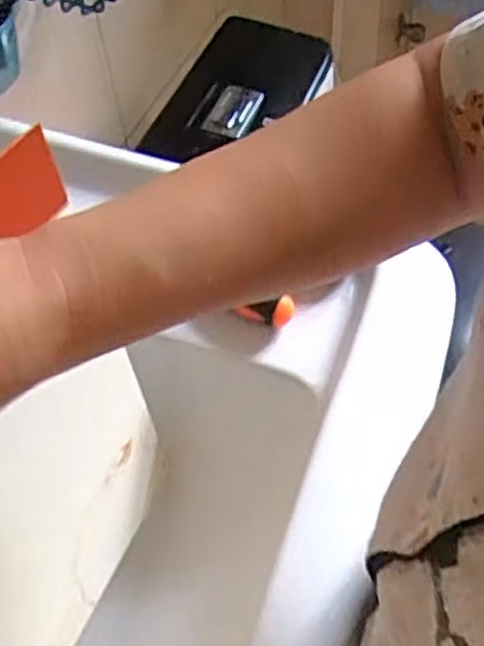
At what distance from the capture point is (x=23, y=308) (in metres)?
0.28

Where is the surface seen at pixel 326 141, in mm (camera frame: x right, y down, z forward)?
(36, -77, 320)

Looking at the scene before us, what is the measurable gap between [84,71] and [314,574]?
875 mm

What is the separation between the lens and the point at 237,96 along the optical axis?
87.2 centimetres

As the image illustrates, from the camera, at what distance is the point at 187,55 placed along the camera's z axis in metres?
1.25

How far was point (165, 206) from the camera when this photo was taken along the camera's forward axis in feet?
1.01

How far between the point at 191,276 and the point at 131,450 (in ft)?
0.89

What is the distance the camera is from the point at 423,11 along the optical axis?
155.8 centimetres

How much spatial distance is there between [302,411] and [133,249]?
0.913ft

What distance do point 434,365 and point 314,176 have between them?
0.28 metres

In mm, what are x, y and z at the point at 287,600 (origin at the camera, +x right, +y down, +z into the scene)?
(26, 149, 447)

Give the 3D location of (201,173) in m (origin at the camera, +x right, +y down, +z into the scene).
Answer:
(-0.017, -0.062, 0.318)

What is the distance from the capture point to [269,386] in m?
0.55

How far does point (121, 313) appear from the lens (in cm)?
29.4

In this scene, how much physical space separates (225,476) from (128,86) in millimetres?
831

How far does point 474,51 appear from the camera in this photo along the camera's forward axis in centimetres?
30.9

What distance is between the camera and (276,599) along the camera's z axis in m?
0.45
